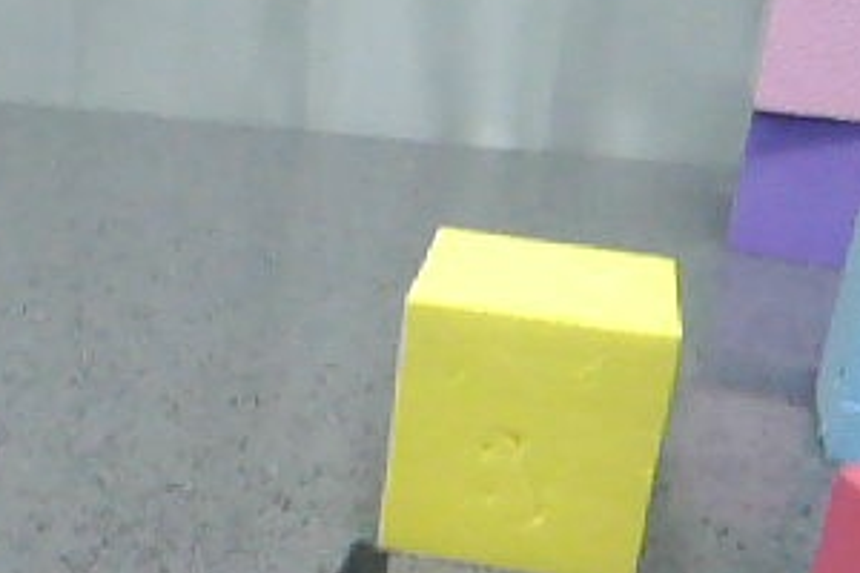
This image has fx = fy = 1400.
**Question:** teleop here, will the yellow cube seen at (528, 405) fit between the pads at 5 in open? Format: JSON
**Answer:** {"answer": true}

